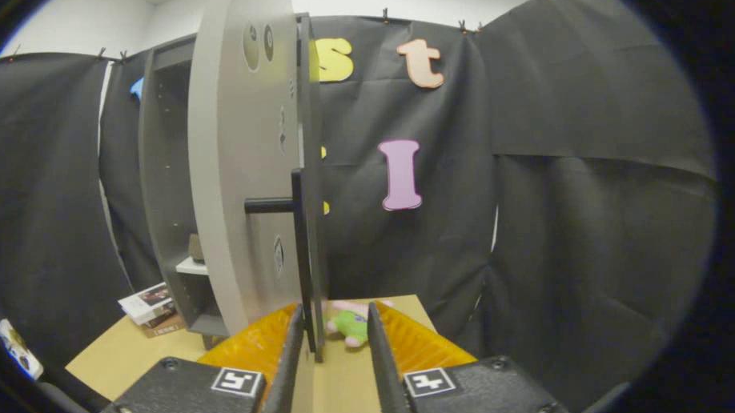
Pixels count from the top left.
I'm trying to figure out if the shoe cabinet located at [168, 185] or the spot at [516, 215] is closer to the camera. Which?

It's the shoe cabinet located at [168, 185].

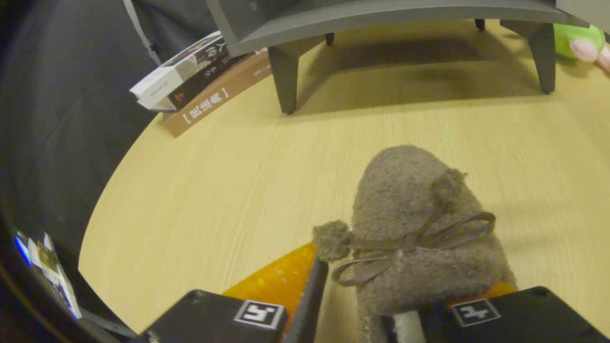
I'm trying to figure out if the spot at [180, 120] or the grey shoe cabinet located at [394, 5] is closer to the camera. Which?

It's the grey shoe cabinet located at [394, 5].

